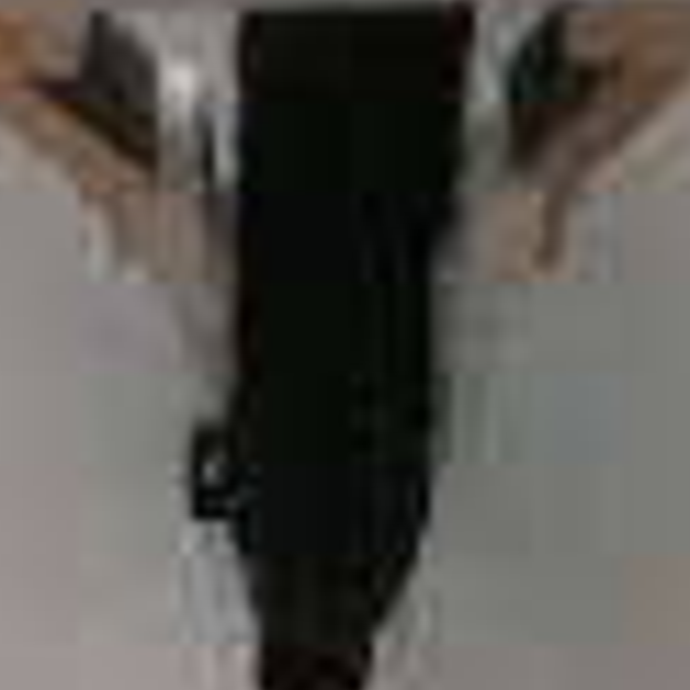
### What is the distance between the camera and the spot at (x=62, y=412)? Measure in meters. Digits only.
0.305

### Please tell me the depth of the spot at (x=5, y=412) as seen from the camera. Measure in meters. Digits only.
0.305

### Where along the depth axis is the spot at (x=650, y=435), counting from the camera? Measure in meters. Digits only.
0.319

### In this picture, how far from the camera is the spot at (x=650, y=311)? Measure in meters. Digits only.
0.315

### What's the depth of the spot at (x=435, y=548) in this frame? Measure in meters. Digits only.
0.312

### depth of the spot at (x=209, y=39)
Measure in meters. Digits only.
0.294

